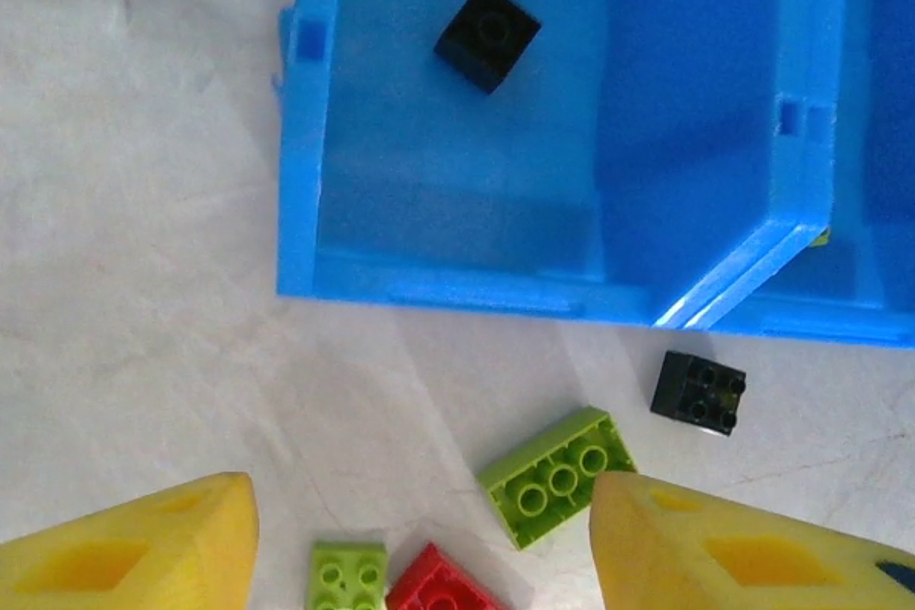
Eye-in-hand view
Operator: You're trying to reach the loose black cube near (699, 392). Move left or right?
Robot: right
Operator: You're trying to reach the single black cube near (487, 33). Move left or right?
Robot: right
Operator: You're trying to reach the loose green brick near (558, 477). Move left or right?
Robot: right
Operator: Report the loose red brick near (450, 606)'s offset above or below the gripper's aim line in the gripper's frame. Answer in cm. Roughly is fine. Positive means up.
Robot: -16
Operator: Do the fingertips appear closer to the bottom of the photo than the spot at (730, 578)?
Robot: no
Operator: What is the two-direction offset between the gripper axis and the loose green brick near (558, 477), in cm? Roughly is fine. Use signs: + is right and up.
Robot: (6, -12)
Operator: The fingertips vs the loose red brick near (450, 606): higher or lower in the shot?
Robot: higher
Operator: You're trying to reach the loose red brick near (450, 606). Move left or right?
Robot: right
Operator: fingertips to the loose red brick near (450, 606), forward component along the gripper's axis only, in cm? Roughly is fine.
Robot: 10
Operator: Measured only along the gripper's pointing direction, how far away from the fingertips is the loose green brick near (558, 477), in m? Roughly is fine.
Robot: 0.13
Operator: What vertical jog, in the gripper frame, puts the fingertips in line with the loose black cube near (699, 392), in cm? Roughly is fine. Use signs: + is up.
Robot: -10
